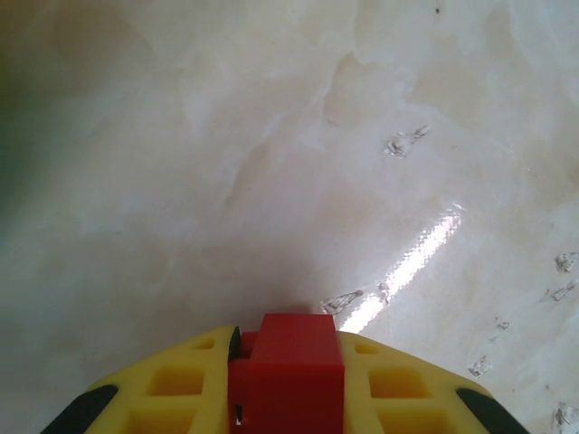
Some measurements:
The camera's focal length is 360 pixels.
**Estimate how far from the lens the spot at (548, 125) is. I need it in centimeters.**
Approximately 11.6 centimeters

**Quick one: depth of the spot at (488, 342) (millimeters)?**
Approximately 117 millimeters

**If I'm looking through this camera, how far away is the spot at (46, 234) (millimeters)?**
Approximately 93 millimeters

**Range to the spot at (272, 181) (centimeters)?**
Approximately 10.2 centimeters

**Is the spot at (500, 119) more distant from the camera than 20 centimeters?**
No

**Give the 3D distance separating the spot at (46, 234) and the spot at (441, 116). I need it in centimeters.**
Approximately 11.8 centimeters

